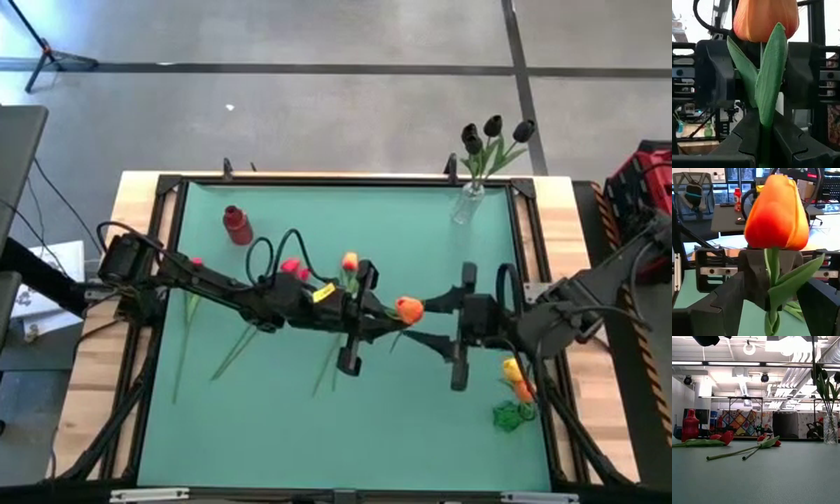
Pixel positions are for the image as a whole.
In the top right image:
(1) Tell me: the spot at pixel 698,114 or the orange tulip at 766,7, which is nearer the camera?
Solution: orange tulip at 766,7
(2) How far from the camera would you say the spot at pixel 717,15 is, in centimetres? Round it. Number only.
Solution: 267
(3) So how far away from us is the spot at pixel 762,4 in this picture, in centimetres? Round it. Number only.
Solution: 9
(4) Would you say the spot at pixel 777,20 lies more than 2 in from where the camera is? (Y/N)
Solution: Y
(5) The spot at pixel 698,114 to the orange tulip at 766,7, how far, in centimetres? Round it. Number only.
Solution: 282
